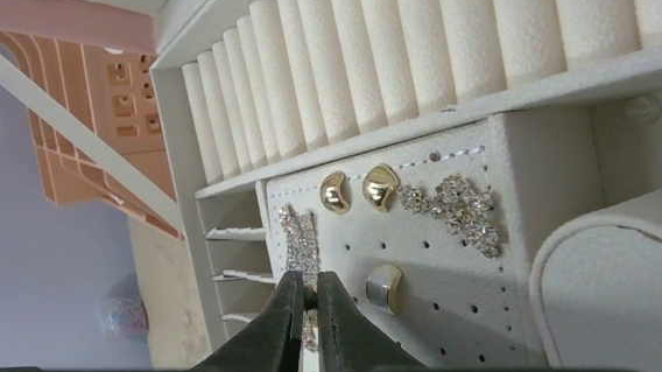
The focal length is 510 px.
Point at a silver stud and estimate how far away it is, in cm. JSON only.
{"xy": [382, 287], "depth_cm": 14.0}
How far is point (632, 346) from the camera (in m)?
0.082
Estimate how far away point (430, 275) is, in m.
0.130
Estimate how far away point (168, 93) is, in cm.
23.7
